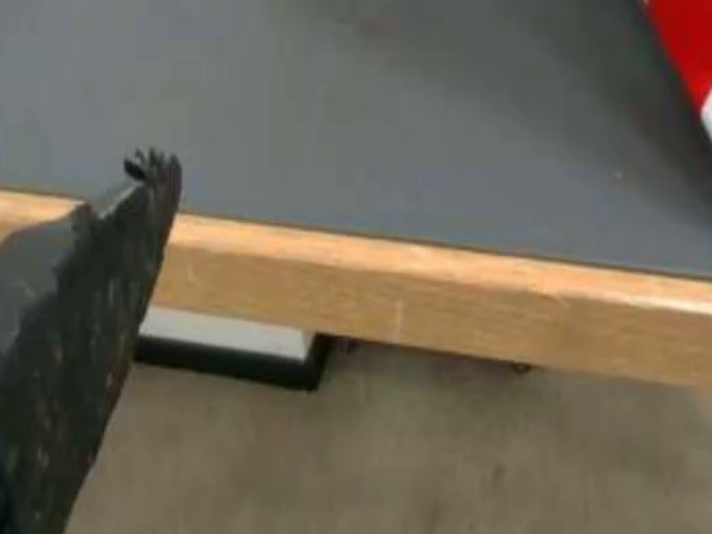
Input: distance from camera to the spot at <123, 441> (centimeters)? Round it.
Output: 124 centimeters
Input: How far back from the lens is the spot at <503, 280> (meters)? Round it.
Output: 0.20 meters
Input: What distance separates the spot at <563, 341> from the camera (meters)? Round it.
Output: 0.20 meters
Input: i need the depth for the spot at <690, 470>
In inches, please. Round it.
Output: 44 inches
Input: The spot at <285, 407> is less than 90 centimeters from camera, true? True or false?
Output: false
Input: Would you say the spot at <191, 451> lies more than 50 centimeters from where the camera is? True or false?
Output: true
